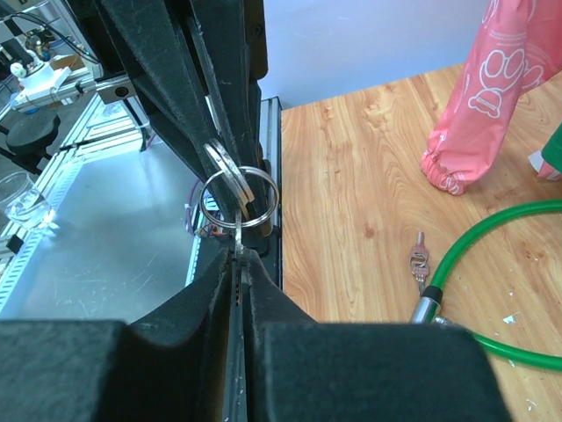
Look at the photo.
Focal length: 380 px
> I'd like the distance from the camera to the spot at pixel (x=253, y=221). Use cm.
about 12.6 centimeters
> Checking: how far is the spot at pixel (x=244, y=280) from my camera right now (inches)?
about 4.3 inches
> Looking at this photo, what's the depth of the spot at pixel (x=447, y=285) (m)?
about 0.416 meters
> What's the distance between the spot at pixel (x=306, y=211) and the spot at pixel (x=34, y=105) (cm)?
about 116.3 centimeters
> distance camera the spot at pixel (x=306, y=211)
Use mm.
about 548 millimeters
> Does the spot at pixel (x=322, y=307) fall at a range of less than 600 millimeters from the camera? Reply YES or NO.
YES
